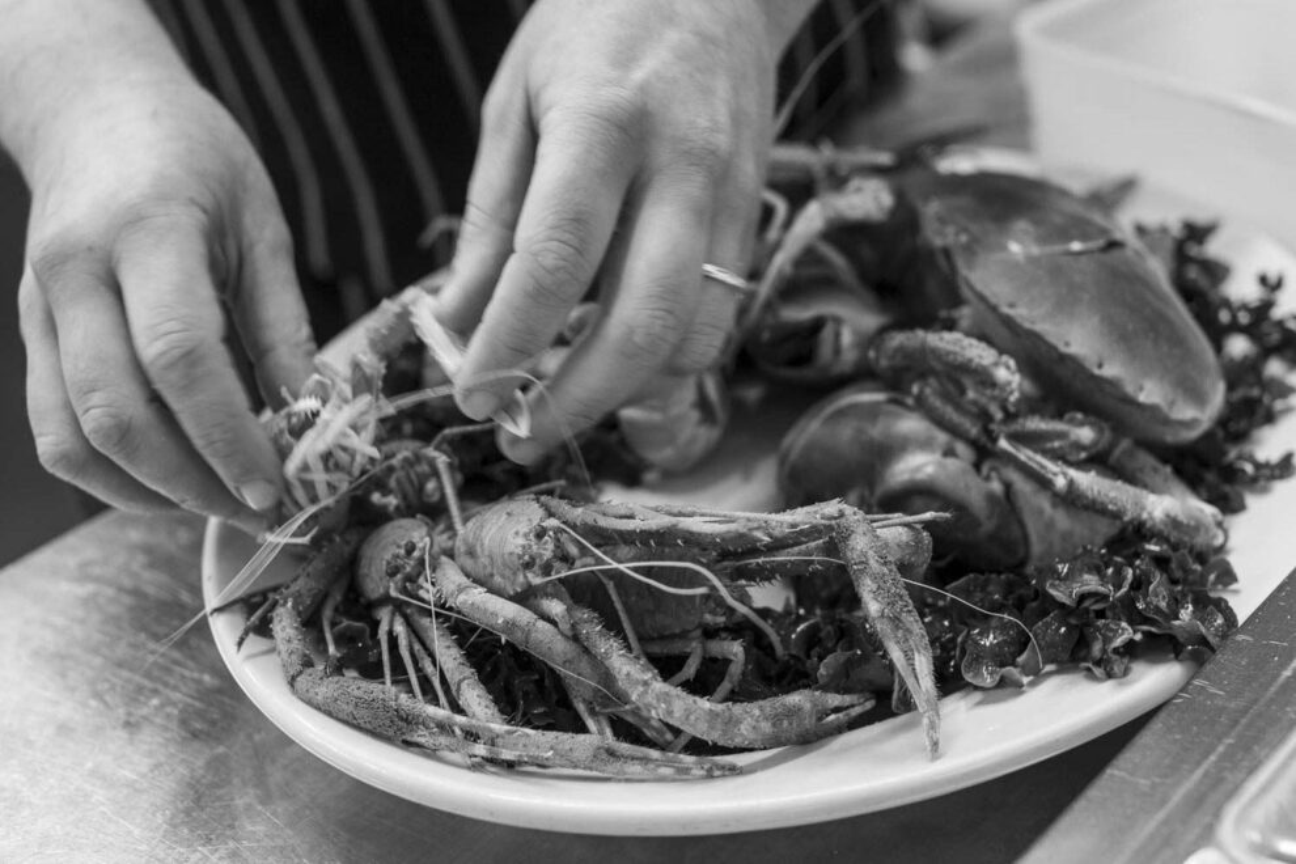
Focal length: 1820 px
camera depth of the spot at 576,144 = 52.6 cm.
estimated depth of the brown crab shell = 59.2 cm.
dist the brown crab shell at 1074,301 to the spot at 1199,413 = 5.4 cm.
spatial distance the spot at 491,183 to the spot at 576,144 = 4.5 cm.
